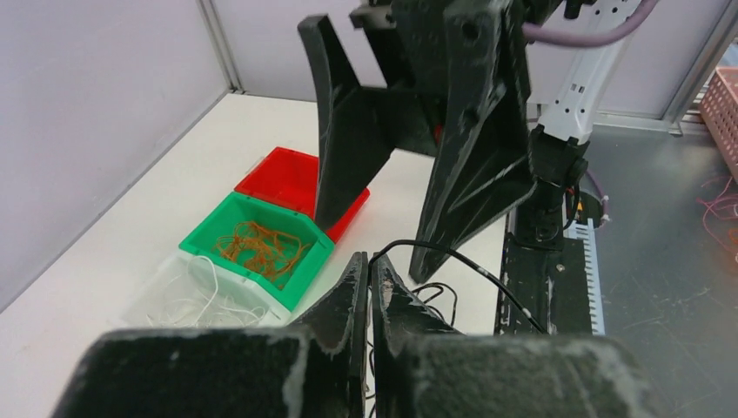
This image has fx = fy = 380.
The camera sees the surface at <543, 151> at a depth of 52.6 centimetres.
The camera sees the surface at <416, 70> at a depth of 18.9 centimetres.
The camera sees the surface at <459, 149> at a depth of 16.0 centimetres.
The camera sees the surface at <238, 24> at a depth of 89.0 centimetres.
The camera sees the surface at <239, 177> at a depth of 73.0 centimetres.
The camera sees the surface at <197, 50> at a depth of 87.5 centimetres.
